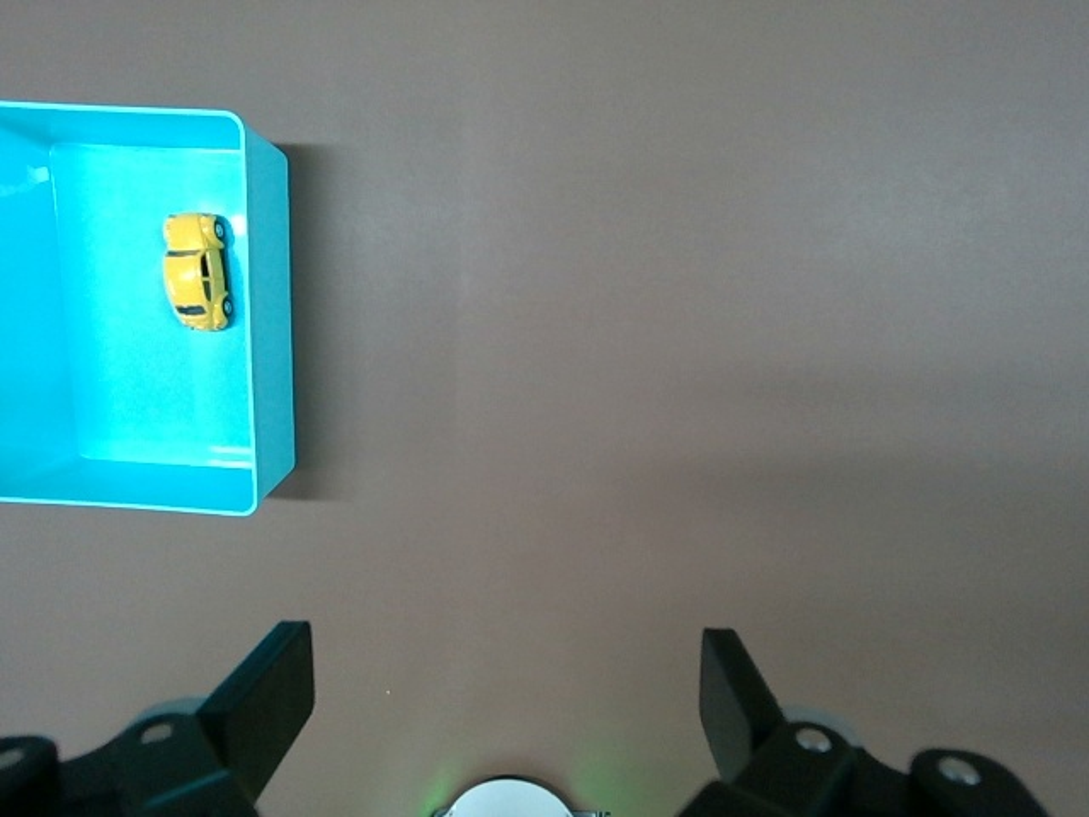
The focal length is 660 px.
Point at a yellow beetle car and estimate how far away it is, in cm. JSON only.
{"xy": [194, 273], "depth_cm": 57.5}
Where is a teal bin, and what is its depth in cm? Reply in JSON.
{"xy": [133, 409], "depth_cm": 64.4}
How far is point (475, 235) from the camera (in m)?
0.599
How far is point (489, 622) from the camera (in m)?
0.671
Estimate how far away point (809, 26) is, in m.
0.555
